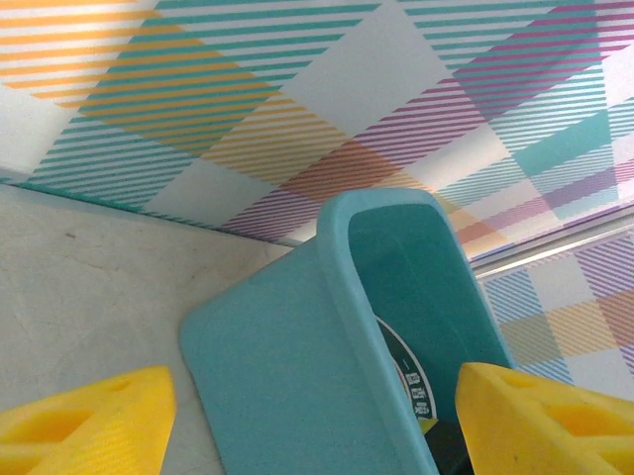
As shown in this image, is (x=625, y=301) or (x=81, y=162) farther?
(x=625, y=301)

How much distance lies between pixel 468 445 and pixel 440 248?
0.303 metres

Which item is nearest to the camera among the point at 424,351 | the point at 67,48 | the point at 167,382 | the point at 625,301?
the point at 167,382

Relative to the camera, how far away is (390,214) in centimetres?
30.7

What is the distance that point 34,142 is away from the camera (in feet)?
0.808

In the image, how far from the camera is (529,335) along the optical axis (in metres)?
0.756

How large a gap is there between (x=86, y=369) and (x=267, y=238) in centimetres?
24.9

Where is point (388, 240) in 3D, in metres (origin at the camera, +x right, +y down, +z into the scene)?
(0.077, 0.002, 0.387)

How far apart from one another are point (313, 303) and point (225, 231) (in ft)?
0.750

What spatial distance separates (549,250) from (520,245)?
0.050 meters

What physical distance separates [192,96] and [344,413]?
209 mm

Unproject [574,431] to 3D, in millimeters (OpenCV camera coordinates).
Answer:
(47, 35, 69)

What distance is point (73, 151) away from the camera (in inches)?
10.33

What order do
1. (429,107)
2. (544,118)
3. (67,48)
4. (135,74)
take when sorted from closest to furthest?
1. (67,48)
2. (135,74)
3. (429,107)
4. (544,118)

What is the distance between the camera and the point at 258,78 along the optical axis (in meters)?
0.240

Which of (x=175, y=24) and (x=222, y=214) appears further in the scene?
(x=222, y=214)

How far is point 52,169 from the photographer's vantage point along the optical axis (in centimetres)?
27.3

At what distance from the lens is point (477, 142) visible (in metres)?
0.368

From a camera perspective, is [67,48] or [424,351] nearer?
[67,48]

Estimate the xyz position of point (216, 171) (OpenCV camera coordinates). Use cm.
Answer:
(-7.8, -5.5, 32.1)

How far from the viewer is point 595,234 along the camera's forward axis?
2.280 ft

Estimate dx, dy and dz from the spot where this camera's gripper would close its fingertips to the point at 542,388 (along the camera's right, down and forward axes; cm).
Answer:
(4.4, -0.6, -1.9)

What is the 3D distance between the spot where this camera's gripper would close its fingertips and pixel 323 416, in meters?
0.149

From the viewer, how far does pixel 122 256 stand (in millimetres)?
304

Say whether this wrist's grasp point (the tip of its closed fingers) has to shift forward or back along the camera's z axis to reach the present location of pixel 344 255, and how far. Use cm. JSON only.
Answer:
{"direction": "forward", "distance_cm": 10.8}

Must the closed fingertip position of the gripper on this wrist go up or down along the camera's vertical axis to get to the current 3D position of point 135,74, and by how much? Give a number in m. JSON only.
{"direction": "up", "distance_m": 0.128}

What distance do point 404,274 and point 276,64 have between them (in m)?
0.245
